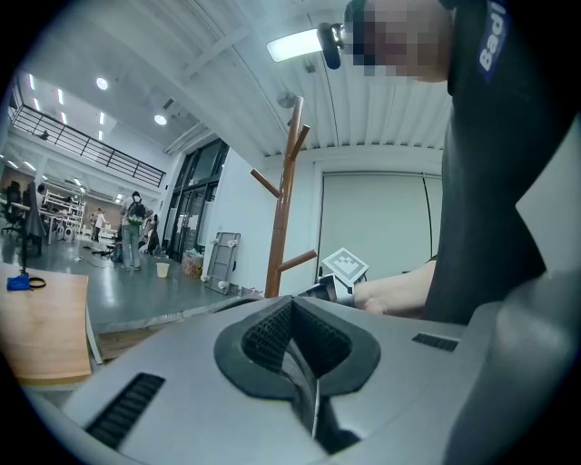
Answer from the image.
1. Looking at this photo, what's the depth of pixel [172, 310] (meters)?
1.26 m.
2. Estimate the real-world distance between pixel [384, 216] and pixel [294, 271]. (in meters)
1.60 m.
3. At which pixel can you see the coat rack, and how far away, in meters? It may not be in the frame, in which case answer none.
[286, 210], 0.31 m
